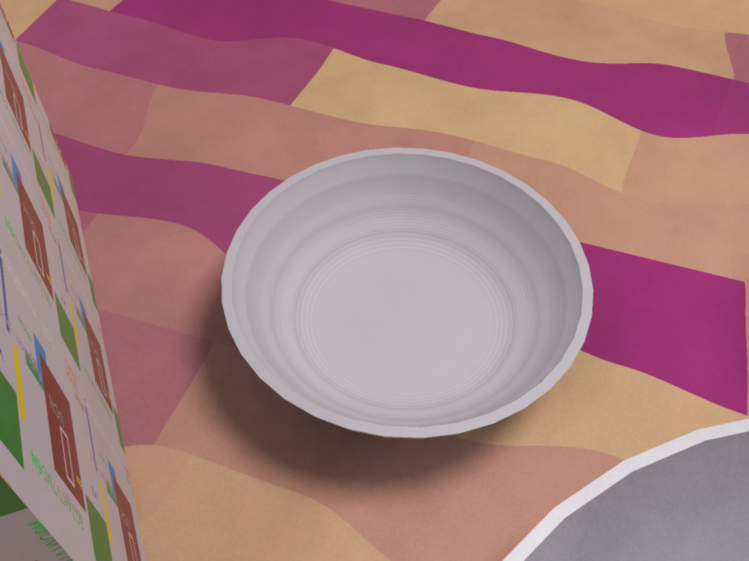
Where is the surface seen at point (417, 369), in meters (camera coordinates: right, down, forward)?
(0.013, 0.028, 0.242)

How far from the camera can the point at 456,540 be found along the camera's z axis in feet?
0.70

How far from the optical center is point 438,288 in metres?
0.26

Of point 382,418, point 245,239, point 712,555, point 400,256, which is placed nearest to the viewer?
point 712,555

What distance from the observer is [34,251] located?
0.18 meters

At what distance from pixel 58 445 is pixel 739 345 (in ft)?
0.69

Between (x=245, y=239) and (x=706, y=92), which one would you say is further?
(x=706, y=92)

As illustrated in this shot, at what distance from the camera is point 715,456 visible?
0.18m

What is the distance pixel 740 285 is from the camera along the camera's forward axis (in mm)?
269

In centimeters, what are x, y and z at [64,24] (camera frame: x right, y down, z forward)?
(-14.6, -12.0, 36.5)

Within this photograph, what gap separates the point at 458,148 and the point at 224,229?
3.91 inches

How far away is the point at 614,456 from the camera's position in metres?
0.23

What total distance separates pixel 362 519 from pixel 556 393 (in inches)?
2.85

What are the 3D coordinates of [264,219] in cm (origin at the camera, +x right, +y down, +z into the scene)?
(-3.6, -2.0, 25.3)

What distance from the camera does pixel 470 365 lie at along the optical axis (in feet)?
0.80

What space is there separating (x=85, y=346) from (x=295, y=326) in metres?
0.07

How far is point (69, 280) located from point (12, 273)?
7.1 centimetres

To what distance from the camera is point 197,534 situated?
213 millimetres

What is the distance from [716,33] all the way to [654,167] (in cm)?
10.4

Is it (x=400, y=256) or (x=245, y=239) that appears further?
(x=400, y=256)

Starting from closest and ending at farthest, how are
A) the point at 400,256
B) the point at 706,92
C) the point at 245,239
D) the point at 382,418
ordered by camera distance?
the point at 382,418 < the point at 245,239 < the point at 400,256 < the point at 706,92

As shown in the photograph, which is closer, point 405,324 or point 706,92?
point 405,324

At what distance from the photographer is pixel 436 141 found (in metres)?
0.32
